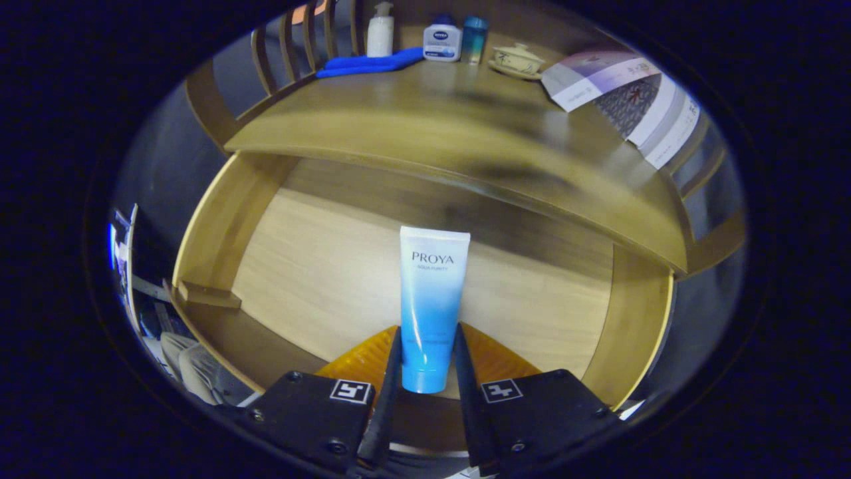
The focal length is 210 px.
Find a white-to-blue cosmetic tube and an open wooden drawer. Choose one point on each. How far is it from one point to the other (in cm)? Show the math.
White-to-blue cosmetic tube: at (431, 299), depth ≈ 11.8 cm
Open wooden drawer: at (312, 266), depth ≈ 20.5 cm
Difference in the image plane ≈ 12.8 cm
Depth difference = 20.5 - 11.8 = 8.7 cm
Distance = √(difference in the image plane² + depth difference²) = √(12.8² + 8.7²) = 15.5 cm
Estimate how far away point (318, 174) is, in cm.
24.4
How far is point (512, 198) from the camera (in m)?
0.119
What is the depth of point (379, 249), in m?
0.216
